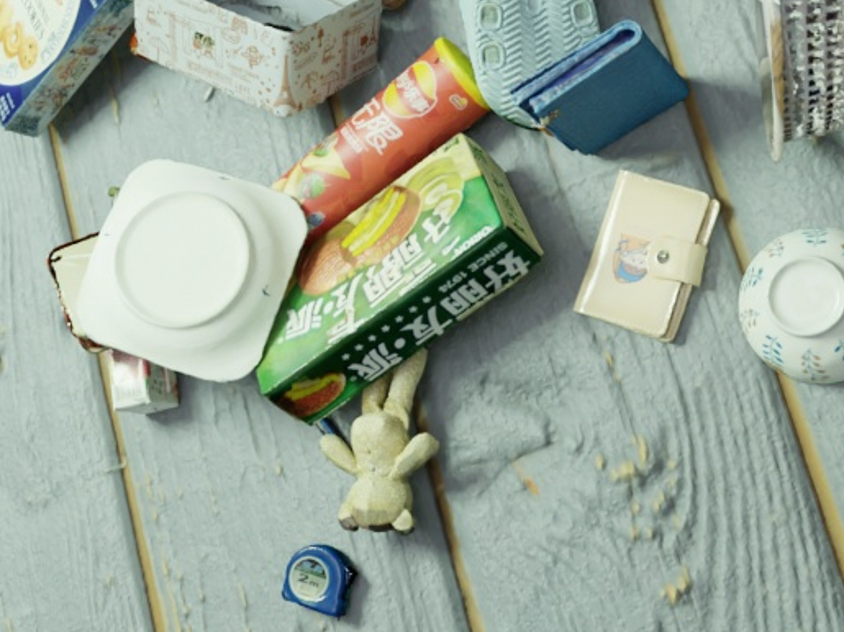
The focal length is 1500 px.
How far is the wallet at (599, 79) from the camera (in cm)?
110.7
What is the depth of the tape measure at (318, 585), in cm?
121.1
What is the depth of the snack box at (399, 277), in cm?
118.0
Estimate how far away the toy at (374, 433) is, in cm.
118.7
